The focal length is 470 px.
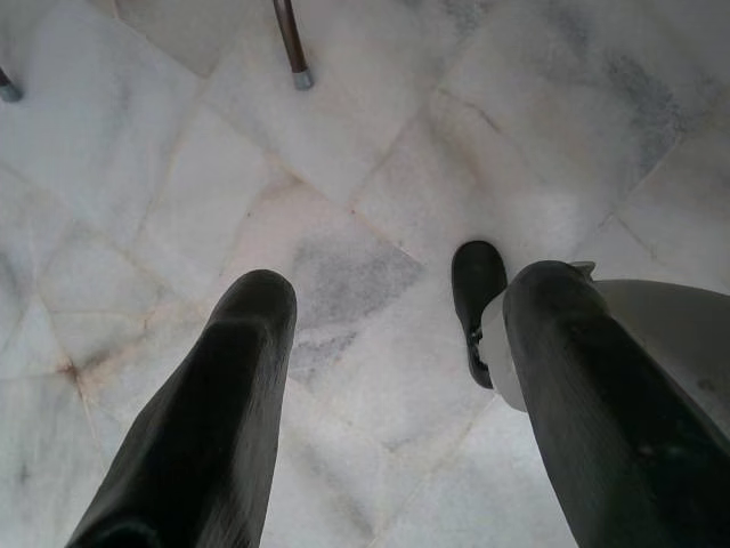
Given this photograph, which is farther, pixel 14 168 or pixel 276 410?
pixel 14 168

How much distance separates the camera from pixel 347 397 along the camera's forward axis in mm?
648

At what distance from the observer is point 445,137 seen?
60.3 cm

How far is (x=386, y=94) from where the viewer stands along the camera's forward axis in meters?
0.611

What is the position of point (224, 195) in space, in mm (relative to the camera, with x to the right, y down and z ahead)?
(-202, -108, 643)

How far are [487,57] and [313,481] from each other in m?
0.624

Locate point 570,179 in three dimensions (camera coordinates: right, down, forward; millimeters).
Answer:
(255, -119, 590)

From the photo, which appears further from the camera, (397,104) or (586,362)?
(397,104)

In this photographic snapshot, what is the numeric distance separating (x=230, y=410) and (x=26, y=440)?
893 mm

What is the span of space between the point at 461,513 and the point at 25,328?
2.327ft

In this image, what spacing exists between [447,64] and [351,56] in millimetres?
127

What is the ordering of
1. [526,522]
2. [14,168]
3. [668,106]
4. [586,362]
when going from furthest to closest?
[14,168] → [526,522] → [668,106] → [586,362]

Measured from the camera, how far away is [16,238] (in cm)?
70.3

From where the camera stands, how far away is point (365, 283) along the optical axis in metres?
0.630

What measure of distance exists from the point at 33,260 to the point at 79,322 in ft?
0.387

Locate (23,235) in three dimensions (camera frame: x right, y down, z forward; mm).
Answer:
(-527, -58, 700)

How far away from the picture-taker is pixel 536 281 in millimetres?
95

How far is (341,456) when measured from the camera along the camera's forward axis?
65.6 cm

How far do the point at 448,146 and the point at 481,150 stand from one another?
0.140 feet

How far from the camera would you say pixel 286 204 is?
632 millimetres

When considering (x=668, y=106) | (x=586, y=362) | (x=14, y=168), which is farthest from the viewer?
(x=14, y=168)

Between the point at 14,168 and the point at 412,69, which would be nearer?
the point at 412,69

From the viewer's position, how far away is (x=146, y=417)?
0.210ft
